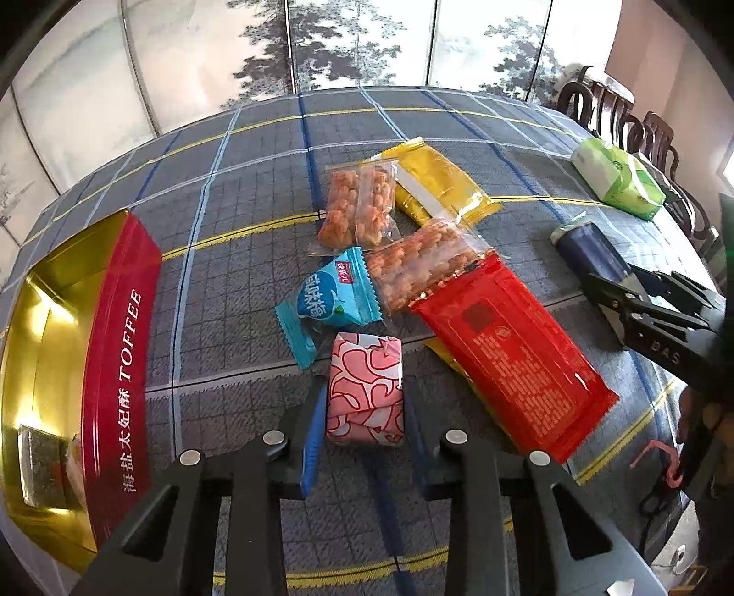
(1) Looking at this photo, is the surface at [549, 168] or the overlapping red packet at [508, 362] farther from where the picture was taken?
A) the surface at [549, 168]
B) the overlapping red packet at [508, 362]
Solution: A)
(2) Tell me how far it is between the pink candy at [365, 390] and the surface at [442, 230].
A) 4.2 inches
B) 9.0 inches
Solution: A)
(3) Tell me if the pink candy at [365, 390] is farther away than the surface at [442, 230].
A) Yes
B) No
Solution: B)
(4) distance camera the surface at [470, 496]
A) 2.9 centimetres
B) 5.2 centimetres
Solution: B)
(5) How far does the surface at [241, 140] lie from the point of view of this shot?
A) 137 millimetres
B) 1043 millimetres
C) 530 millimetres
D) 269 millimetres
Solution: D)
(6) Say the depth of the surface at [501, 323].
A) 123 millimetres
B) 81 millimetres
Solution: A)
